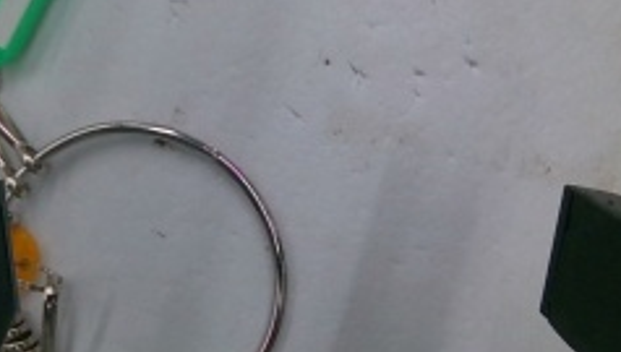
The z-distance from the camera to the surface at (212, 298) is 160mm.
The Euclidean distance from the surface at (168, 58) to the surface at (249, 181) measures 44mm.
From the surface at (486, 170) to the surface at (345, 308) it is 53mm.
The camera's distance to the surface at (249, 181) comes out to 161mm.
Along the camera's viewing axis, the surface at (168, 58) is 163mm out.
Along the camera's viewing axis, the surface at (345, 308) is 160mm out.
